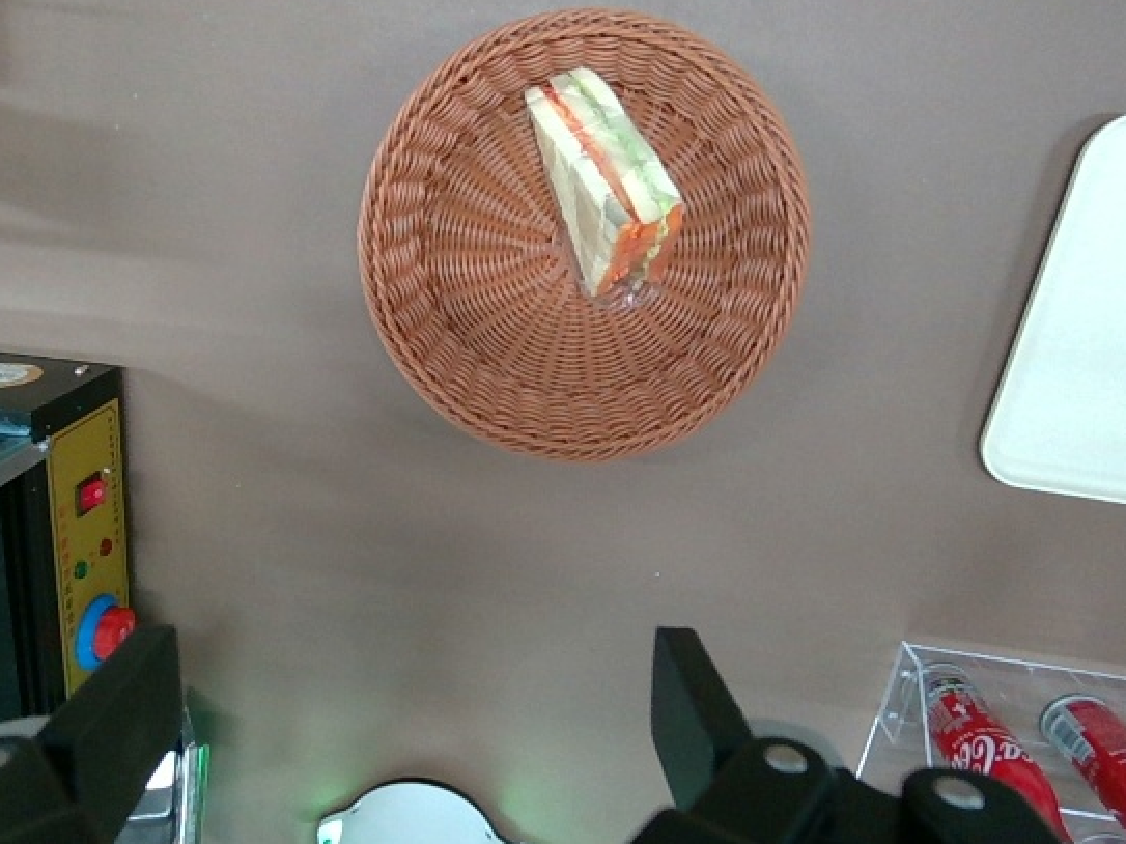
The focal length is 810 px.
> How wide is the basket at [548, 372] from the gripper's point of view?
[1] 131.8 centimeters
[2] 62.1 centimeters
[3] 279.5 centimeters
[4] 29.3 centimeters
4
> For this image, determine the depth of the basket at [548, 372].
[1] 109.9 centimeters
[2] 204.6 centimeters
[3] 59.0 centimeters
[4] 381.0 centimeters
3
